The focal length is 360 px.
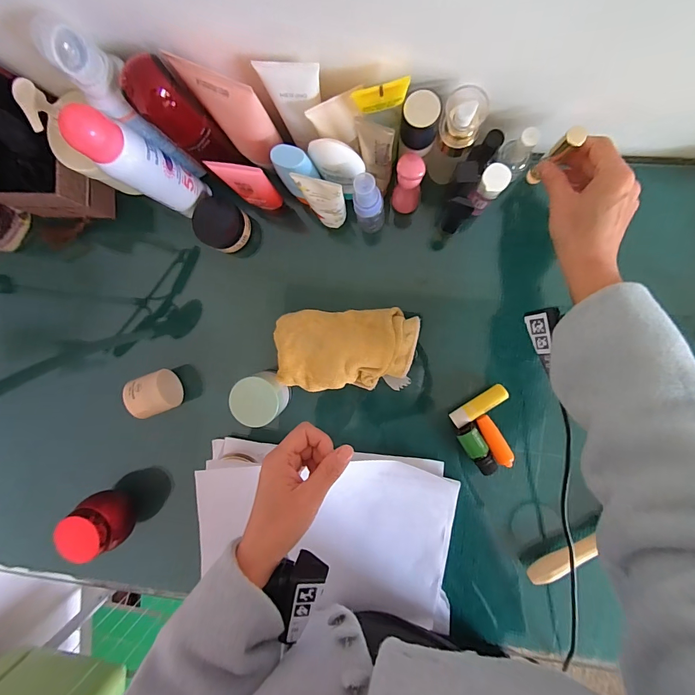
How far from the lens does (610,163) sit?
0.990ft

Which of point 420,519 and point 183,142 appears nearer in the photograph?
point 183,142

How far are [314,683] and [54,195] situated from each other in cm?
50.9

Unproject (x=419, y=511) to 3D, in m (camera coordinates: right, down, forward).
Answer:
(0.088, 0.201, 0.443)

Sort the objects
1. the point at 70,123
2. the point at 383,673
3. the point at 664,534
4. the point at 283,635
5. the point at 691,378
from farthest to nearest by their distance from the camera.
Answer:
1. the point at 283,635
2. the point at 70,123
3. the point at 691,378
4. the point at 664,534
5. the point at 383,673

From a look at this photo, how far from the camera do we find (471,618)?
456 millimetres

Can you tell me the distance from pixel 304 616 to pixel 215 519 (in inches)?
6.62

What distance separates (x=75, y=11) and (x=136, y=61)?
0.417 m

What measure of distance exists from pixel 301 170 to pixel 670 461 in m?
0.358

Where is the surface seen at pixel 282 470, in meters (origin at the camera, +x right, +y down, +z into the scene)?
(-0.054, 0.101, 0.298)

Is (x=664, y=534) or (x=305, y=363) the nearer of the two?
(x=664, y=534)

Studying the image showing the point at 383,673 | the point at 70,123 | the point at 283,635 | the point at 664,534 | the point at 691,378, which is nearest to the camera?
the point at 383,673

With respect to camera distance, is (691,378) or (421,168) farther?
(421,168)

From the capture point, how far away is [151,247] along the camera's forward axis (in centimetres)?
91.2

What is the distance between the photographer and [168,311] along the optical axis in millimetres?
1067

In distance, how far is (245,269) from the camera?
1.136 metres

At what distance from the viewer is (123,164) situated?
12.54 inches

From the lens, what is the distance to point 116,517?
44.0cm

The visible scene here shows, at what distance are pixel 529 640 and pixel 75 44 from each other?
90.9 centimetres

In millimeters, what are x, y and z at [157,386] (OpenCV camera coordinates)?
(-223, 45, 424)

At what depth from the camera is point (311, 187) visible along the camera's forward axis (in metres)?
0.324

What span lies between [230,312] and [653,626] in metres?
1.155

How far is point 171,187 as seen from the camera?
0.375 meters
